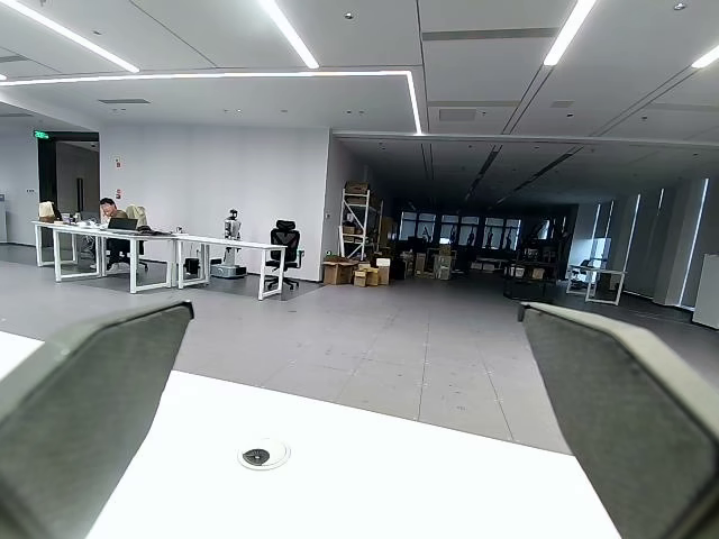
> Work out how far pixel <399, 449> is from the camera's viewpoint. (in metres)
Depth: 0.413 m.
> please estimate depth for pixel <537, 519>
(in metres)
Roughly 0.324 m.
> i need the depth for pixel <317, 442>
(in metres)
Approximately 0.411 m.
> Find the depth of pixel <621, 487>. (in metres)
Maybe 0.064 m.
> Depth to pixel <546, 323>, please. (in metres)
0.087 m or so.
